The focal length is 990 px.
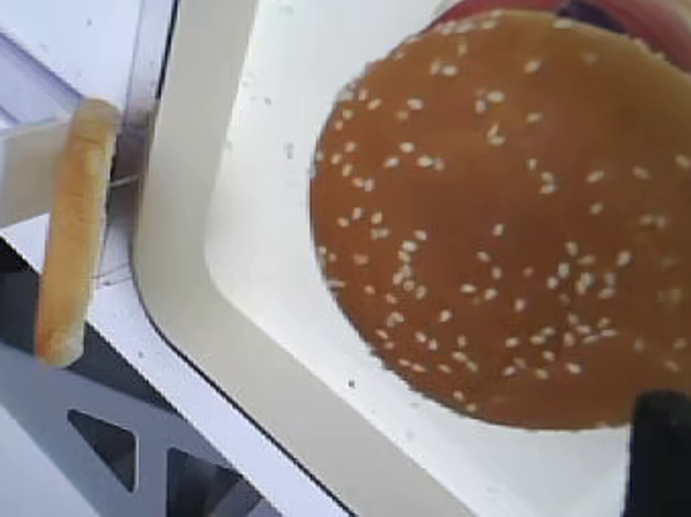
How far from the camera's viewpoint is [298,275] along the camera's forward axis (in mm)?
316

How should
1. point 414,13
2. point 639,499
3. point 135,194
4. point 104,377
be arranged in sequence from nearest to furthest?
point 639,499 < point 414,13 < point 135,194 < point 104,377

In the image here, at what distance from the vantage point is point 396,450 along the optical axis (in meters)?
0.312

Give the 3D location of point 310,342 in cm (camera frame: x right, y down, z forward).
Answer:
(-1.1, 2.7, 32.3)

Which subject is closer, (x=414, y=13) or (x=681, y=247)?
(x=681, y=247)

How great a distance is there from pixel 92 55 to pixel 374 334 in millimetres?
189

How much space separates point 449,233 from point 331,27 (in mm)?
105

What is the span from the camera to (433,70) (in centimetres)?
18.9

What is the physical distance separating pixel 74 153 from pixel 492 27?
0.485ft

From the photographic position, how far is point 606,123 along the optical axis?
17.6 cm

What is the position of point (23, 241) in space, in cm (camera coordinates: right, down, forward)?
(-13.9, -0.7, 42.3)

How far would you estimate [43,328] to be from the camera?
294mm

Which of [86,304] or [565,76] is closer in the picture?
[565,76]

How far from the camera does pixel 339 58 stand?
0.275 metres

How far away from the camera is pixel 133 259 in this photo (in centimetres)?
32.9

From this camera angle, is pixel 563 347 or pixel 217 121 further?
pixel 217 121

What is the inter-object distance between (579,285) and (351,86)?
0.199ft

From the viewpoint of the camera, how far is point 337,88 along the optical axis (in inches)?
11.00

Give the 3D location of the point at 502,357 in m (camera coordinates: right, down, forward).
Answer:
(0.031, 0.019, 0.199)

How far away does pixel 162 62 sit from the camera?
287 mm

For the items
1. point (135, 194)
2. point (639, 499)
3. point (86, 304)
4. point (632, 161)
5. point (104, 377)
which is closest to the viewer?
point (639, 499)

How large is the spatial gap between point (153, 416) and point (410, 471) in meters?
0.260

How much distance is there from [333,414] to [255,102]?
10.1 centimetres
